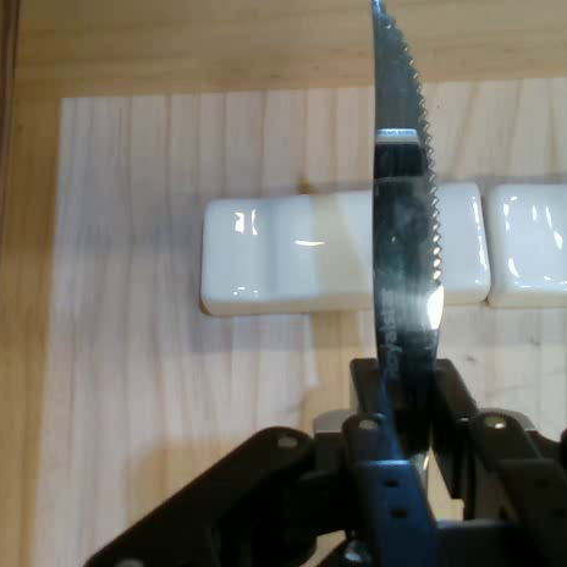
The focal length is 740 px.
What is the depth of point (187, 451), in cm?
28.7
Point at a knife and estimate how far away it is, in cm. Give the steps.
Location: (407, 252)
Edges: (373, 206), (435, 204)
Apparent size = sqrt((435 - 373)^2 + (206 - 204)^2) = 62 px
True size: about 1.4 cm
Distance from the camera = focal length * true size / apparent size = 740 * 1.4 / 62 = 16.7 cm
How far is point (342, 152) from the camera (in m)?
0.307
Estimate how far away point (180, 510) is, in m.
0.111
